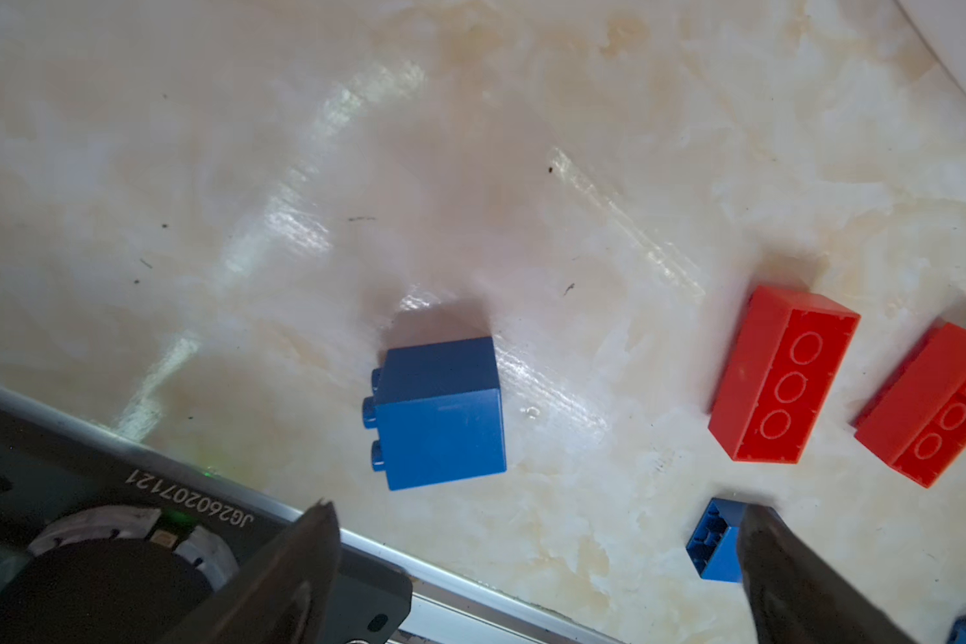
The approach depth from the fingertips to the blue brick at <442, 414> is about 0.042 metres.
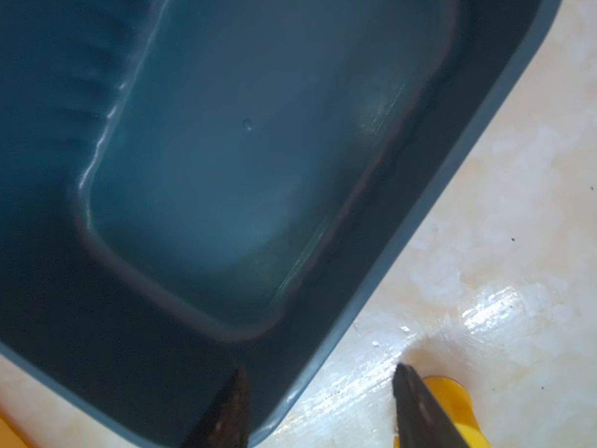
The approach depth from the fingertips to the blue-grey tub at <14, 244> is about 0.072 metres.
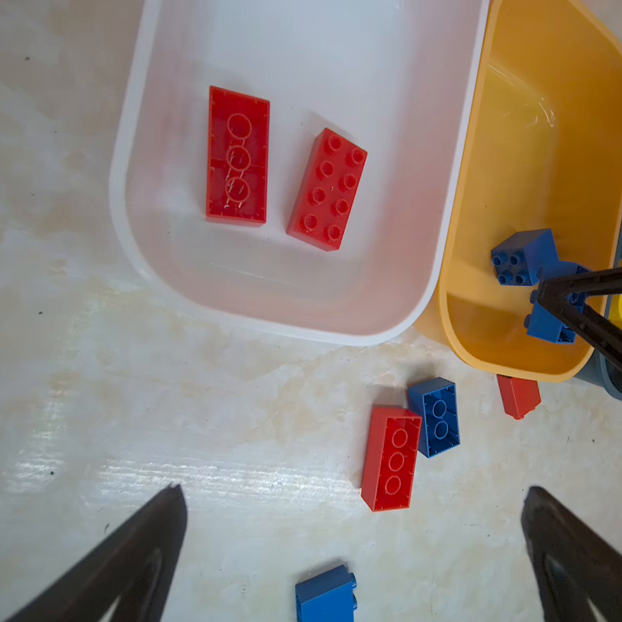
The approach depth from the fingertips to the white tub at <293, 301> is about 0.144 metres.
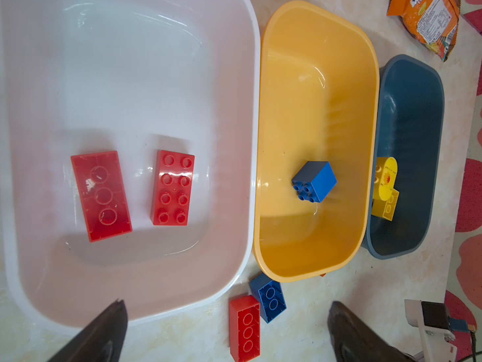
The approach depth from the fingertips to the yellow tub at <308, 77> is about 0.251 metres.
